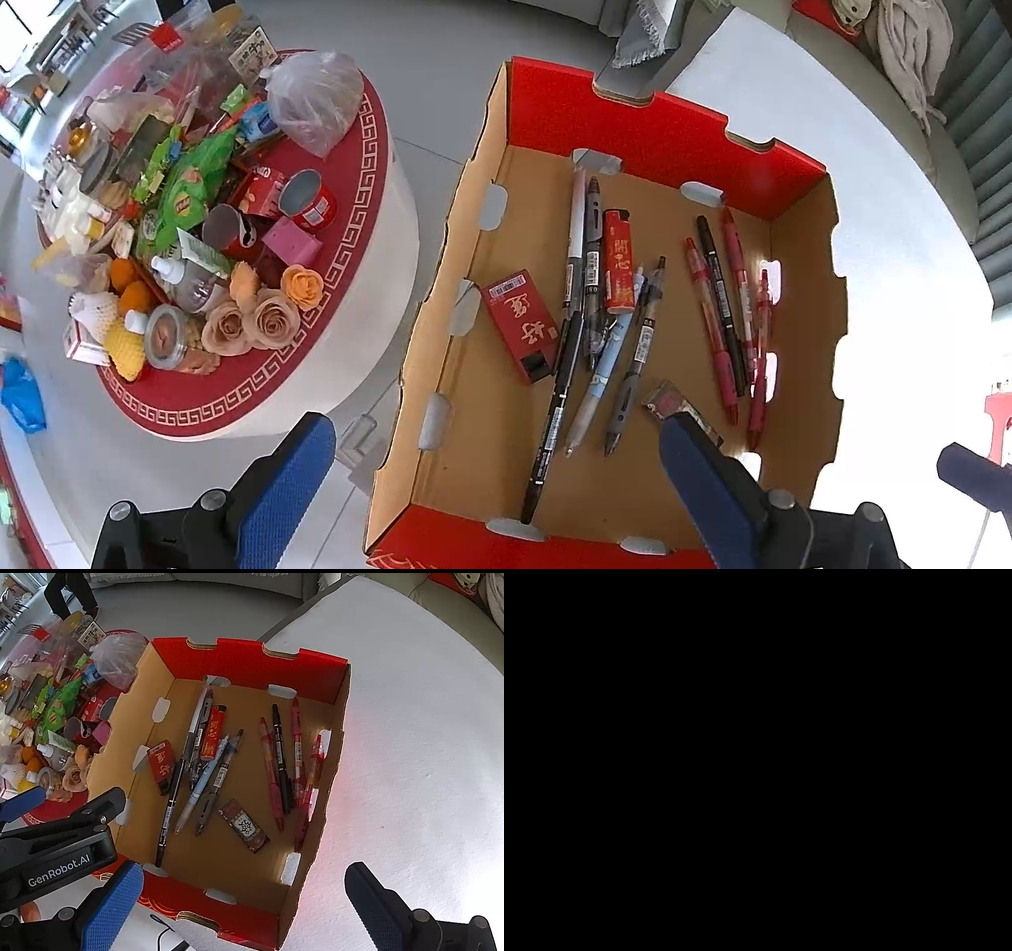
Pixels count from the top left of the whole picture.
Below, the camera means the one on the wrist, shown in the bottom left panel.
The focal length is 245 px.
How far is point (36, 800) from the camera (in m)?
0.166
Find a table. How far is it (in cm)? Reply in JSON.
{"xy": [438, 759], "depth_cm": 25.7}
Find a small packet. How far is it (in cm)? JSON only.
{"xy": [245, 825], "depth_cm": 27.6}
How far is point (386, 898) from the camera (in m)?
0.077
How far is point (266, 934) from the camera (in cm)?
20.1
